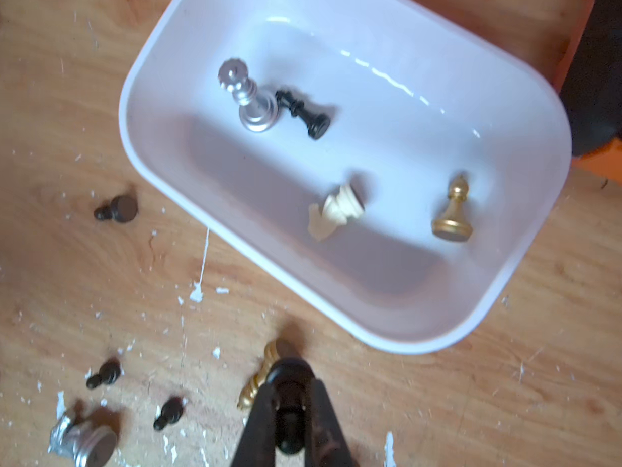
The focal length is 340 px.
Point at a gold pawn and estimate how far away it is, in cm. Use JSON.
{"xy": [453, 211], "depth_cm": 22.7}
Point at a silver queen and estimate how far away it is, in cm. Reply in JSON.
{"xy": [246, 95], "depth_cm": 22.1}
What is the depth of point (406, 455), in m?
0.234
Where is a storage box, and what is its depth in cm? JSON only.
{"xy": [154, 69], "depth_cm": 22.5}
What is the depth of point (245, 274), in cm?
26.2
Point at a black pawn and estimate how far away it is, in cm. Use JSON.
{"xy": [288, 417], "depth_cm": 9.1}
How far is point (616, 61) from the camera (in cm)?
18.5
